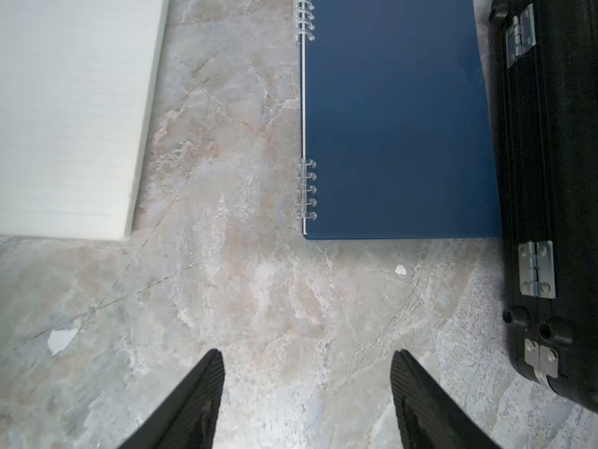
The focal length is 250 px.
Relative to the cream notebook at (47,111), is steering to the left a move away from or toward it? Answer: toward
If a pointer landed on the cream notebook at (47,111) when it was meant for the blue notebook at (398,167), which direction would correct it, left or right? Answer: right
